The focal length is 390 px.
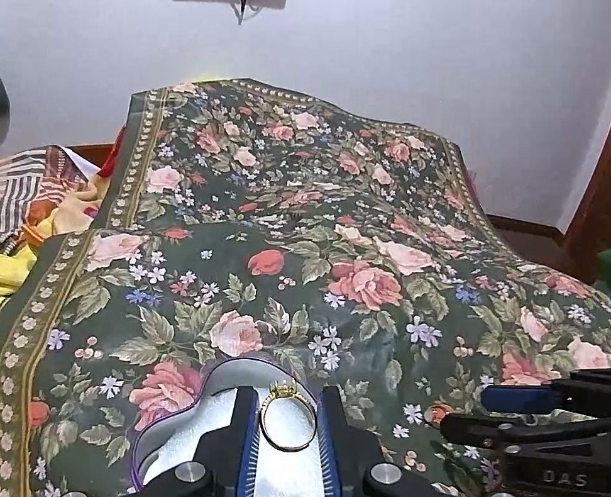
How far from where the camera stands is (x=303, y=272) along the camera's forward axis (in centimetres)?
29.0

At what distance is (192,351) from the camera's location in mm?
231

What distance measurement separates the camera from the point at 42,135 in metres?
1.284

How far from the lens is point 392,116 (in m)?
1.578

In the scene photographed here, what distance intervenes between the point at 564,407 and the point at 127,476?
10.00 inches

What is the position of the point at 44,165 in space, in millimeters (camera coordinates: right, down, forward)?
(-634, -227, 781)

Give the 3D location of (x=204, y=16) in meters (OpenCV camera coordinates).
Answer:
(-0.354, -0.869, 1.208)

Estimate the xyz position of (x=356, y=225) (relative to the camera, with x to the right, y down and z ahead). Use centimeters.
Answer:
(4.9, -2.3, 37.5)

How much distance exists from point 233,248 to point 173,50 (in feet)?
4.208

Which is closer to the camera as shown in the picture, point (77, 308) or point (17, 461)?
point (17, 461)

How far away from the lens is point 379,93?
1511 millimetres

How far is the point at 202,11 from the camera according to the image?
1.194 metres

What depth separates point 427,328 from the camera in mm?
268

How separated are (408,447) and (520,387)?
0.084 metres

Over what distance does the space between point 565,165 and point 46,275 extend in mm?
2419

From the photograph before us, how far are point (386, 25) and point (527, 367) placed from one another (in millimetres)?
1466

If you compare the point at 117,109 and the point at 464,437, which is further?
the point at 117,109

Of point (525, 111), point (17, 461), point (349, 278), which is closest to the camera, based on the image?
point (17, 461)

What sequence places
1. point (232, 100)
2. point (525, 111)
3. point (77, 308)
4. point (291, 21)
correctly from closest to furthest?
point (77, 308)
point (232, 100)
point (291, 21)
point (525, 111)

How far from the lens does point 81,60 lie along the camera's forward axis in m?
1.169

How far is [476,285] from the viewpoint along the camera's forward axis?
321 mm

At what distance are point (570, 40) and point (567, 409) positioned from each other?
6.934ft
